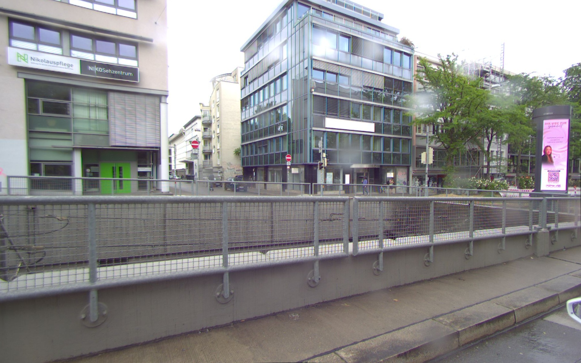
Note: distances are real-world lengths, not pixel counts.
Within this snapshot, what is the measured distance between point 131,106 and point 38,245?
13952 millimetres

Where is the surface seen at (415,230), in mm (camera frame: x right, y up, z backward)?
(1664, -611, -4041)

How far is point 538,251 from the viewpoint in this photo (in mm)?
5942

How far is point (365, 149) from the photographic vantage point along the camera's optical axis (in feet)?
102

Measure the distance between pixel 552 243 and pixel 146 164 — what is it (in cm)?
2262

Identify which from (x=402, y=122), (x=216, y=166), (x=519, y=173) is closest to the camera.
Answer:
(x=402, y=122)

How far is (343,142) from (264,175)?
10963 mm

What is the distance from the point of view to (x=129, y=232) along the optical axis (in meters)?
9.43

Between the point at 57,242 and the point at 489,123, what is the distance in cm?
3424

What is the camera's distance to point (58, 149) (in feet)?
59.5

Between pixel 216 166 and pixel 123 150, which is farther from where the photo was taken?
pixel 216 166

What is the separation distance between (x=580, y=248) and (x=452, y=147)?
25.4 m

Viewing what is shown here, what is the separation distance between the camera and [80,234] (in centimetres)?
872

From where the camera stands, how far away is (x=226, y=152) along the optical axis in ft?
175

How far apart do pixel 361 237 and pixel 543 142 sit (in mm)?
9932

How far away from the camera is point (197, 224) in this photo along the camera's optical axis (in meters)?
10.4

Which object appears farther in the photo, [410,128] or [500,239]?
[410,128]

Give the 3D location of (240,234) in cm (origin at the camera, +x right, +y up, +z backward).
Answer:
(-198, -184, -1122)

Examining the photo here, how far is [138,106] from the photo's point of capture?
20121 millimetres

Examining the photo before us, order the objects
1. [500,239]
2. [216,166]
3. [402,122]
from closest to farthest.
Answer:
[500,239]
[402,122]
[216,166]

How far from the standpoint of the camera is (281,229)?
39.9 ft

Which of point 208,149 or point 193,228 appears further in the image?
point 208,149

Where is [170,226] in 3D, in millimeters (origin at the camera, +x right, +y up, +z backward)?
(-4087, -1376, -9981)
